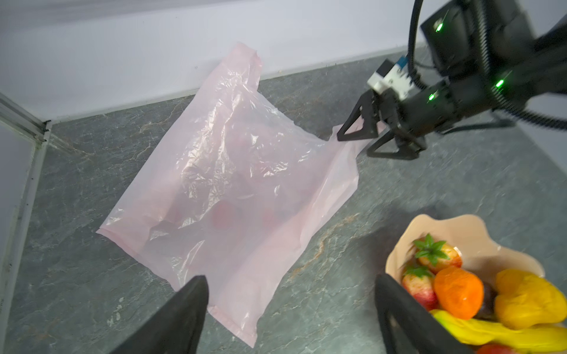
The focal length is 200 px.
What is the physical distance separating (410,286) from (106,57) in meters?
0.704

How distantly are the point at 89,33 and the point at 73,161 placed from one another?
24.5 cm

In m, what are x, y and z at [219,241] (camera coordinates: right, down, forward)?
(-0.123, 0.114, 0.366)

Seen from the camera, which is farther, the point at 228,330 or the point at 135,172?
the point at 135,172

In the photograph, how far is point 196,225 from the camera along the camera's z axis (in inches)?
14.75

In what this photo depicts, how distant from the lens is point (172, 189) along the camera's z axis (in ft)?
1.169

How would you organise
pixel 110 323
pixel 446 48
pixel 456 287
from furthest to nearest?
pixel 110 323
pixel 456 287
pixel 446 48

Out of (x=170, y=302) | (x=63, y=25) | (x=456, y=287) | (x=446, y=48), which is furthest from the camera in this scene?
(x=63, y=25)

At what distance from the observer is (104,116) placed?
0.479m

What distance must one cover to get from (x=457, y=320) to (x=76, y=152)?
0.742 metres

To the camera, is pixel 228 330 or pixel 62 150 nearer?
pixel 228 330

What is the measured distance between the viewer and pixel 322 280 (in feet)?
1.125

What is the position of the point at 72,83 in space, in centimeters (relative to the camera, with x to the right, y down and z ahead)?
(-47.6, -18.9, 44.1)

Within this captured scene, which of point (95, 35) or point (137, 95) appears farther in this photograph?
point (137, 95)

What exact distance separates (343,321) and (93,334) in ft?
1.259

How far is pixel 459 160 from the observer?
461mm

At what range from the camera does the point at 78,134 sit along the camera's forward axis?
0.455 m

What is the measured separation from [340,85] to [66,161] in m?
0.665

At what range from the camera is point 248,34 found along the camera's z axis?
0.482 metres

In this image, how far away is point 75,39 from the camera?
38.8cm

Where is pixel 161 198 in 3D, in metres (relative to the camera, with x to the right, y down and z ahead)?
(-0.223, 0.039, 0.353)

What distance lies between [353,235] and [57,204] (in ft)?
1.876

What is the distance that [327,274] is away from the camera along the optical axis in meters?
0.347
